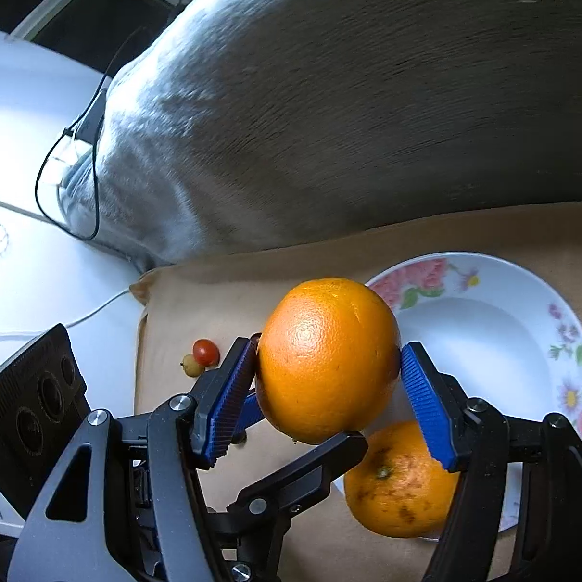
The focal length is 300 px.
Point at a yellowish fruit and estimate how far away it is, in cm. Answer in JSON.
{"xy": [329, 353], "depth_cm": 10.2}
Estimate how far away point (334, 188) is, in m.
0.159
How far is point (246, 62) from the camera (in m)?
0.082
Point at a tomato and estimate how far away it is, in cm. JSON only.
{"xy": [204, 349], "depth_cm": 31.6}
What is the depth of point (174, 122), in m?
0.111
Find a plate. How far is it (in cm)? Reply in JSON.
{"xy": [487, 321], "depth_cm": 15.4}
